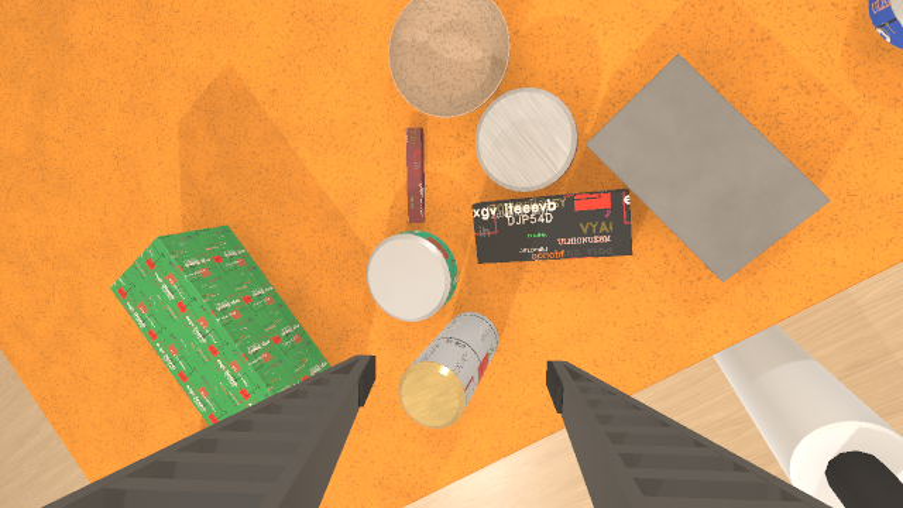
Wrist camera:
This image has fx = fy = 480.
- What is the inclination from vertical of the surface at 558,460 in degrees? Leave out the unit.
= 90
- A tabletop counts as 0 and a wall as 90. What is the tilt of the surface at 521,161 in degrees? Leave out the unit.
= 0
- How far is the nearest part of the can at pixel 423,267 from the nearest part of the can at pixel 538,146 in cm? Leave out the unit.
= 8.0
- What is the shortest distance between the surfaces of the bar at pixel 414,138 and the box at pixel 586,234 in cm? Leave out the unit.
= 5.5
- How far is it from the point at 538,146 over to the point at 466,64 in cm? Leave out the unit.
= 10.6
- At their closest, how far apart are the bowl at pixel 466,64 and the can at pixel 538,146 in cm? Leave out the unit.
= 0.4
